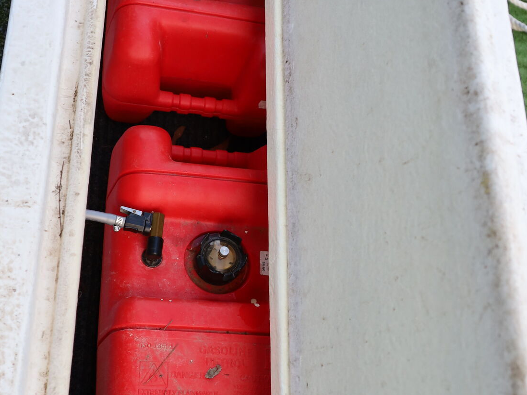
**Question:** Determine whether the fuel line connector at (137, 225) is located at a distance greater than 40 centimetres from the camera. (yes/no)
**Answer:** yes

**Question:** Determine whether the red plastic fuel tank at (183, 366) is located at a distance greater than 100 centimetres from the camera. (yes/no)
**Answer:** no

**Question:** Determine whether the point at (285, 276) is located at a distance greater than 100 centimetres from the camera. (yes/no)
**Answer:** no

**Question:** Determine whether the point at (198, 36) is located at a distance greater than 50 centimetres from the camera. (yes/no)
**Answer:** yes

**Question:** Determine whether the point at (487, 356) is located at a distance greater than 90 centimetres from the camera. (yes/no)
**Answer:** no

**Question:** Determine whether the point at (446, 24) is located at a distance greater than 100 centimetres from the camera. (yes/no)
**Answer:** no

